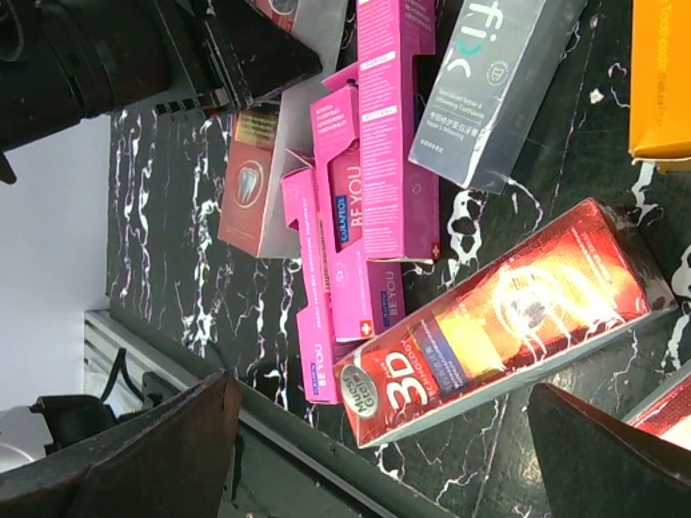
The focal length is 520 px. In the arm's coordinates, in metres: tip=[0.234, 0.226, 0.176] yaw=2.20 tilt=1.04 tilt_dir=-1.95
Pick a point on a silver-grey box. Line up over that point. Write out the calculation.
Silver-grey box: at (507, 44)
Going straight down, the gripper lands at: (562, 355)
Error right in the picture ≈ -0.026 m
Error up in the picture ≈ 0.146 m
Picture right, in the arm's axes = (cos(yaw), sin(yaw)) = (cos(2.20), sin(2.20)) = (-0.589, 0.808)
Picture up, in the arm's axes = (-sin(yaw), cos(yaw)) = (-0.808, -0.589)
Move = error right * picture right + error up * picture up = -0.026 * (-0.589, 0.808) + 0.146 * (-0.808, -0.589) = (-0.103, -0.107) m
Goal = tip + move = (0.234, 0.226) + (-0.103, -0.107) = (0.131, 0.119) m
Distance to move = sqrt((-0.103)^2 + (-0.107)^2) = 0.149 m
Lined up already (within 0.02 m)? 0.149 >= 0.02, so no
